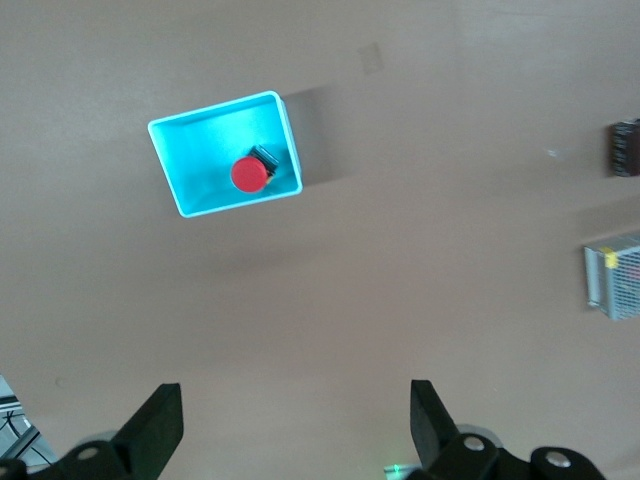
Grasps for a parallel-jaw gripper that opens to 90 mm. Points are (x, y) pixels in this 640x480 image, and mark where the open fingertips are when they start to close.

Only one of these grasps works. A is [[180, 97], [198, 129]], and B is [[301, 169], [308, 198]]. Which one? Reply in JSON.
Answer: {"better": "A", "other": "finger_hits_object"}

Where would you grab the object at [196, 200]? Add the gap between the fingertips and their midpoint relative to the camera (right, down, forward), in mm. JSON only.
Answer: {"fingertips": [[221, 179], [239, 218]], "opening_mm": 50, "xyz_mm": [-110, -54, 464]}

